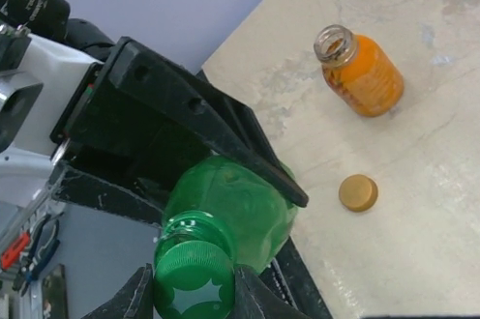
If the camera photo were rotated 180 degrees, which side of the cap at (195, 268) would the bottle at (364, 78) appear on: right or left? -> left
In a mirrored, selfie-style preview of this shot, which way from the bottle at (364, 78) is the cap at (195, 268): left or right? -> right
